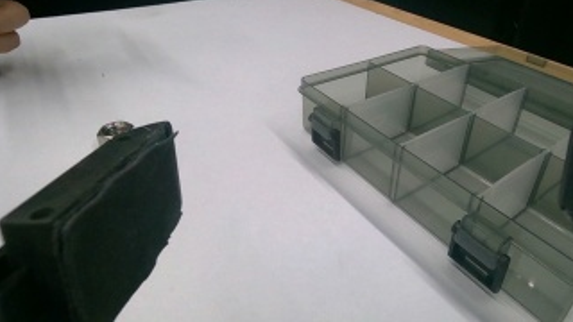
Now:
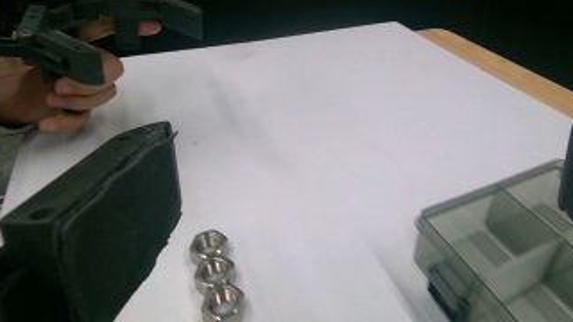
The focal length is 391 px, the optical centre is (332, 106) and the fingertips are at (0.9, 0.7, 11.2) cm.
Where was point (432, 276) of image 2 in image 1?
[311, 123]
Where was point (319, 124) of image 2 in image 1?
[226, 55]
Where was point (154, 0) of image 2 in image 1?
out of view
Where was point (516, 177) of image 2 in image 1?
[387, 58]
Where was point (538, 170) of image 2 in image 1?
[405, 54]
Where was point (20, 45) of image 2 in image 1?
out of view
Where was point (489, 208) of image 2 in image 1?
[367, 79]
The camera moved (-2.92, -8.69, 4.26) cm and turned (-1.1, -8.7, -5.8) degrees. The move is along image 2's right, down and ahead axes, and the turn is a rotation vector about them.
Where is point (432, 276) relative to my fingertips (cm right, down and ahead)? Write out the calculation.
Match in image 1: (311, 123)
Lens distortion: small
Without the rotation = (311, 123) rotated by (1.1, 8.7, 5.8) degrees = (369, 116)
Shift in y = 116 - 276 = -160 px
Pixels from centre = 116 - 106 = 10 px
Depth = (focal length * move down - pixels from centre * move ahead) / shift = (391 * (-8.69) - 10 * 4.26) / (-160) = (-3397.79 - 42.6) / (-160) = -3440.39 / (-160) = 21.5 cm
Right of the camera = (x - centre x) * depth / focal length = (432 - 332) * 21.5 / 391 = 5.5 cm
Down from the camera = (y - centre y) * depth / focal length = (276 - 106) * 21.5 / 391 = 9.3 cm
From the fingertips = (right, down, depth) - fingertips = (5.5, 9.3, 21.5) - (0.9, 0.7, 11.2) = (4.6, 8.6, 10.3) cm
If I closed now, would that point be between the fingertips? no
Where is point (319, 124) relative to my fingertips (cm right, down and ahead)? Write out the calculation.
Match in image 1: (226, 55)
Lens distortion: small
Without the rotation = (226, 55) rotated by (1.1, 8.7, 5.8) degrees = (293, 42)
Shift in y = 42 - 124 = -82 px
Pixels from centre = 42 - 106 = -64 px
Depth = (focal length * move down - pixels from centre * move ahead) / shift = (391 * (-8.69) - (-64) * 4.26) / (-82) = (-3397.79 - (-272.64)) / (-82) = -3125.15 / (-82) = 38.1 cm
Right of the camera = (x - centre x) * depth / focal length = (319 - 332) * 38.1 / 391 = -1.3 cm
Down from the camera = (y - centre y) * depth / focal length = (124 - 106) * 38.1 / 391 = 1.8 cm
From the fingertips = (right, down, depth) - fingertips = (-1.3, 1.8, 38.1) - (0.9, 0.7, 11.2) = (-2.2, 1.1, 26.9) cm
If I closed now, would that point be between the fingertips? no
